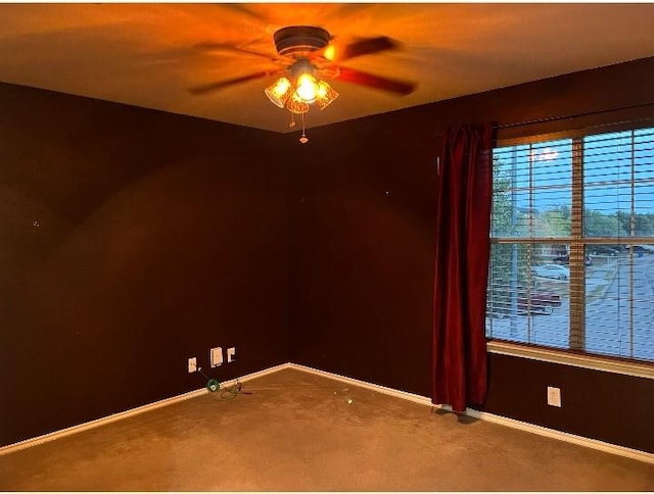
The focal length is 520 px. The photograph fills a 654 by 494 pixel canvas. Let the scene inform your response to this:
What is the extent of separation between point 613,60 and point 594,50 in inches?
11.7

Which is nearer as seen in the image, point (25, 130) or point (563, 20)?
point (563, 20)

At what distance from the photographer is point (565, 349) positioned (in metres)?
3.22

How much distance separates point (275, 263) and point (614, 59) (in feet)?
10.0

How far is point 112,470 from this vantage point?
287 centimetres

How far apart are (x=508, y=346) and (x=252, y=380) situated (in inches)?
86.0

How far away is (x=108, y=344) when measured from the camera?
3629 mm

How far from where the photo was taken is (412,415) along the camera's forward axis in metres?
3.63

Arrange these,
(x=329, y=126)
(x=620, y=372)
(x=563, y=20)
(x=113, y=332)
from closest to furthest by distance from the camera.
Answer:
1. (x=563, y=20)
2. (x=620, y=372)
3. (x=113, y=332)
4. (x=329, y=126)

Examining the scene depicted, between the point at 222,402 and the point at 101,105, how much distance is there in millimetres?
2310

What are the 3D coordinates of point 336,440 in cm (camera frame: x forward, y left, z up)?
(325, -6, -121)

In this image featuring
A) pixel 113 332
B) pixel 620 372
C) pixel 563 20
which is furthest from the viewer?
pixel 113 332

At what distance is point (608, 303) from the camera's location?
3.03 meters

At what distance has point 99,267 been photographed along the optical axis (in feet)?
11.7

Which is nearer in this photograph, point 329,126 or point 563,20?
point 563,20

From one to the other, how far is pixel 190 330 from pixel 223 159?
4.66 feet

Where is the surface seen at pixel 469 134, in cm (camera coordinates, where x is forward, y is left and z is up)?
(347, -95, 76)

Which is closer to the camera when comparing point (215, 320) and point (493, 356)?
point (493, 356)

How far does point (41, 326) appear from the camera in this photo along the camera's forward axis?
3.30 metres

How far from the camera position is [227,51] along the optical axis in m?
2.57

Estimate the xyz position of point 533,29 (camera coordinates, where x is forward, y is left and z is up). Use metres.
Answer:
(2.31, -0.92, 0.97)

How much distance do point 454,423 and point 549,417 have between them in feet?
1.97

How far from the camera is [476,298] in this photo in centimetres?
345
